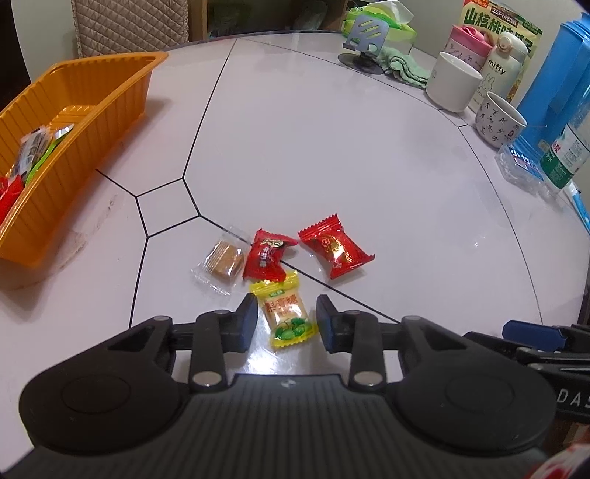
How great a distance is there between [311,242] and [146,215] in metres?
0.132

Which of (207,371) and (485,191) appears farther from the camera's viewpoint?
(485,191)

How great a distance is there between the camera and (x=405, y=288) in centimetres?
19.6

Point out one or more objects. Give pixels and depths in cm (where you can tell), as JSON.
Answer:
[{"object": "clear-wrapped biscuit", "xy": [220, 260]}, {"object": "tabletop", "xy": [332, 155], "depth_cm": 26.4}, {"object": "orange tray", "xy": [111, 100], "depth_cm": 17.5}, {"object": "yellow candy", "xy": [286, 314], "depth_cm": 16.0}, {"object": "red candy", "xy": [334, 249], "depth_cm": 18.4}, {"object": "red packet", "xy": [267, 255], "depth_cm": 17.3}]

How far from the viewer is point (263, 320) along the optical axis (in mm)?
171

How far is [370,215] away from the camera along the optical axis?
0.229 meters

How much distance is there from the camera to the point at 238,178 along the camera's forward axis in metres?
0.231

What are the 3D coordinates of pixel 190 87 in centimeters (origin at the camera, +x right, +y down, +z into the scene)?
(-12.9, -19.1, 30.8)

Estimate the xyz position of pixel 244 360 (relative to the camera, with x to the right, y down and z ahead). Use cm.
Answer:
(-2.7, 7.8, 15.6)

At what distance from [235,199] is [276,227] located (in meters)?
0.041

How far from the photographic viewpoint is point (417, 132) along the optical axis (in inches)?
12.47

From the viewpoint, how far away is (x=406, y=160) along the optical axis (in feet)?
0.916

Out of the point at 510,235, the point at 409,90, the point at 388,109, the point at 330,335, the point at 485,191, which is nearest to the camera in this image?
the point at 330,335

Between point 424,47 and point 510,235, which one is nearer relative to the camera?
point 510,235

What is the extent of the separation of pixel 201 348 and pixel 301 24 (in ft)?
4.509

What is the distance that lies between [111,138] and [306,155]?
0.199 m

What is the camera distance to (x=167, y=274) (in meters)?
0.178

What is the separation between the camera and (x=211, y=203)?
0.214 m
